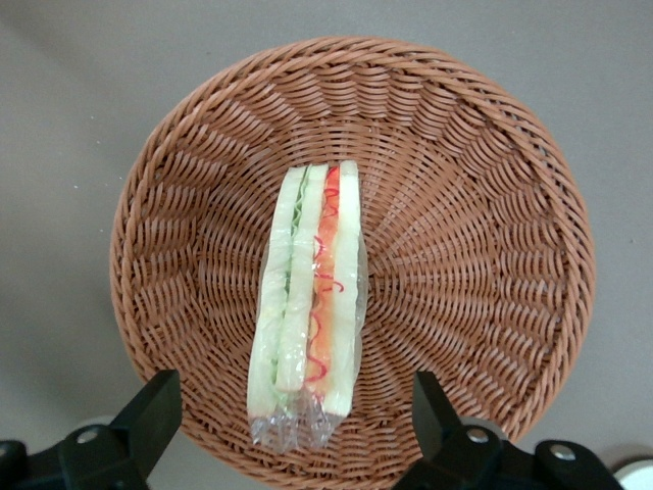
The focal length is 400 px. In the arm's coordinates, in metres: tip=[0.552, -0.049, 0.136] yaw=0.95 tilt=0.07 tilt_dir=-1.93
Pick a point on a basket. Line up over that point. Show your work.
Basket: at (476, 230)
Going straight down, the gripper lands at: (305, 357)
Error right in the picture ≈ 0.106 m
Error up in the picture ≈ 0.045 m
Picture right, in the arm's axes = (cos(yaw), sin(yaw)) = (cos(0.95), sin(0.95)) = (0.582, 0.813)
Picture up, in the arm's axes = (-sin(yaw), cos(yaw)) = (-0.813, 0.582)
Move = error right · picture right + error up · picture up = 0.106 · (0.582, 0.813) + 0.045 · (-0.813, 0.582) = (0.025, 0.112) m
Target = tip + move = (0.552, -0.049) + (0.025, 0.112) = (0.577, 0.063) m
Distance to move = √(0.025² + 0.112²) = 0.115 m
Lined up before moving (within 0.02 m)? 0.115 ≥ 0.02, so no
